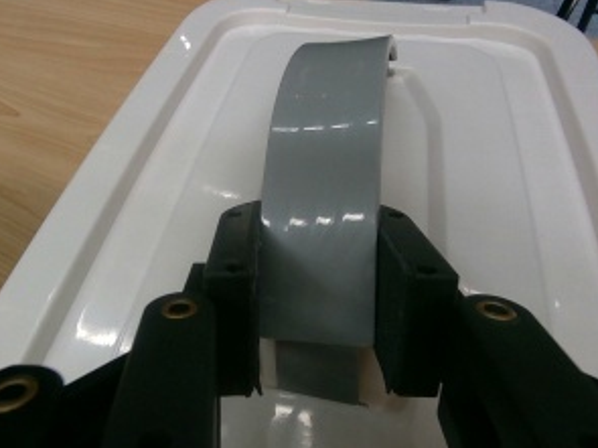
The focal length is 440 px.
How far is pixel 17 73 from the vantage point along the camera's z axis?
0.311m

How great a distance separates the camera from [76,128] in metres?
0.279

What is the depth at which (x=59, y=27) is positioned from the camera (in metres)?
0.338

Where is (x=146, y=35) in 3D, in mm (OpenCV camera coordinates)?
(-116, -144, 325)

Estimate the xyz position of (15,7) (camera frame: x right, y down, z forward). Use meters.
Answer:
(-0.244, -0.187, 0.358)

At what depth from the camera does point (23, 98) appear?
0.974 feet

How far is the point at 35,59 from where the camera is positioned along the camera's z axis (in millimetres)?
318

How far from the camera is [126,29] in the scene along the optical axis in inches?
13.03

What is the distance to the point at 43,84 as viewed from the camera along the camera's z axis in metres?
0.303

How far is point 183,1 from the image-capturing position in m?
0.345

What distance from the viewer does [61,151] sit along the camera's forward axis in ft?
0.884
